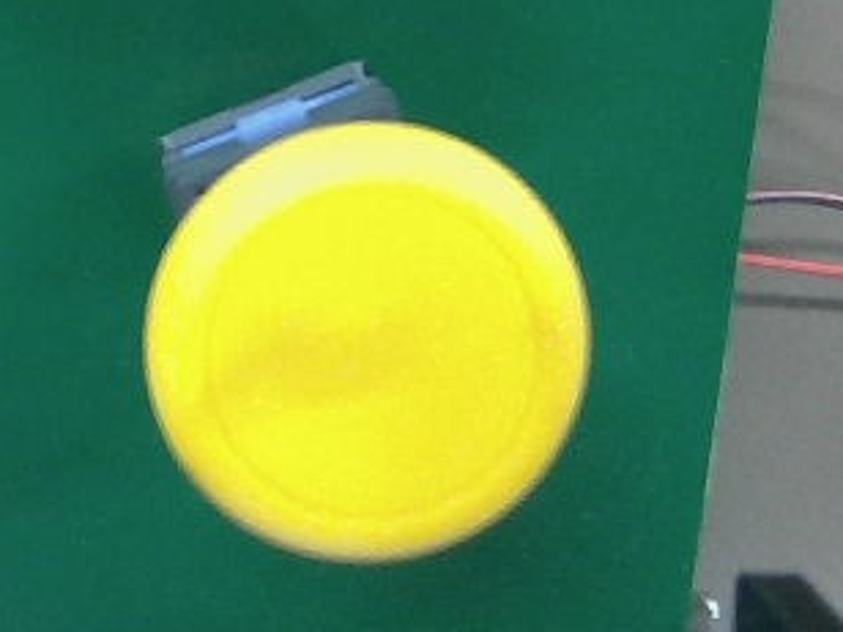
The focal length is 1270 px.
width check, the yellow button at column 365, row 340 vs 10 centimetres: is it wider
no
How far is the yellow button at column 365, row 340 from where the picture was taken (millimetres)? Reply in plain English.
The z-distance from the camera to the yellow button at column 365, row 340 is 139 millimetres.
